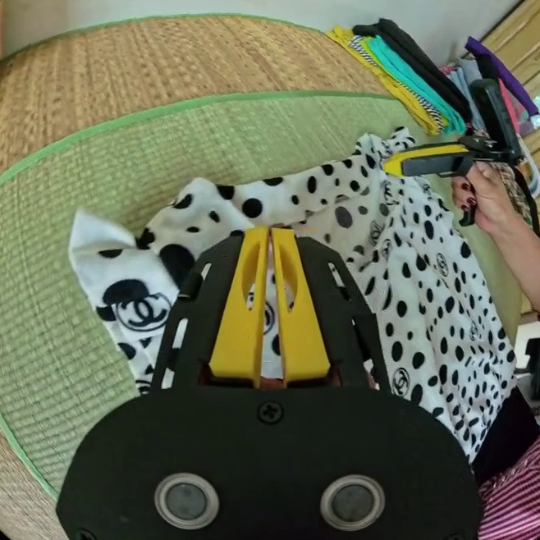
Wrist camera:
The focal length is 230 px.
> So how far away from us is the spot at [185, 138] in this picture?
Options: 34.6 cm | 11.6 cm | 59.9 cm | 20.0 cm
20.0 cm
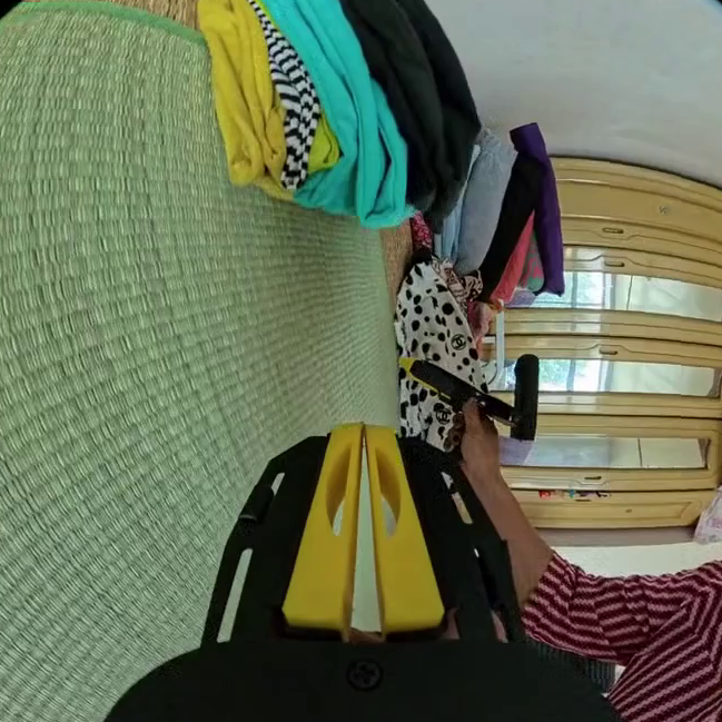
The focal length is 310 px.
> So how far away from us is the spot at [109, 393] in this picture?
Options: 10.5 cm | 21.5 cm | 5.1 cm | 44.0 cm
10.5 cm
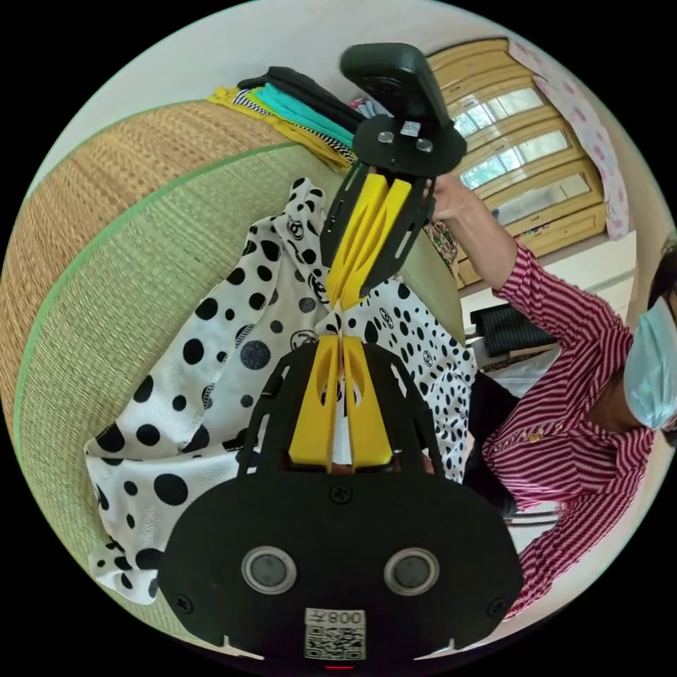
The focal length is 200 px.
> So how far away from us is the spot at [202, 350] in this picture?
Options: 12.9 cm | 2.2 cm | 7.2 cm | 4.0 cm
12.9 cm
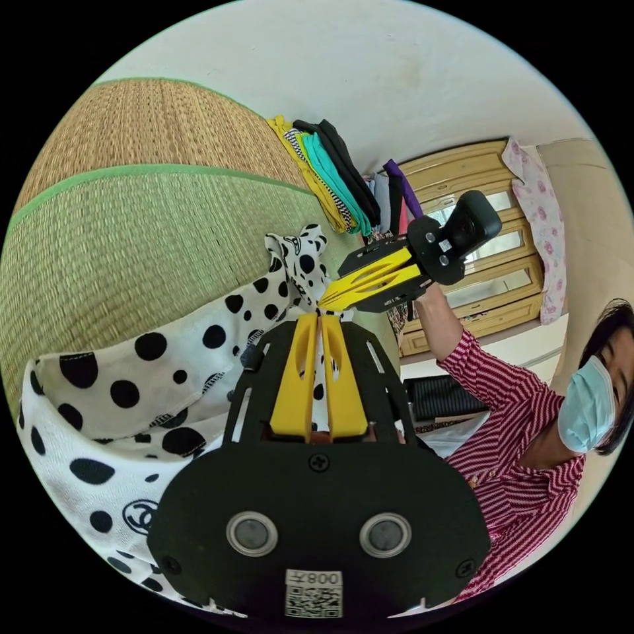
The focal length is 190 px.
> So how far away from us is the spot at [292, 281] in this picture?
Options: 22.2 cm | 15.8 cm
22.2 cm
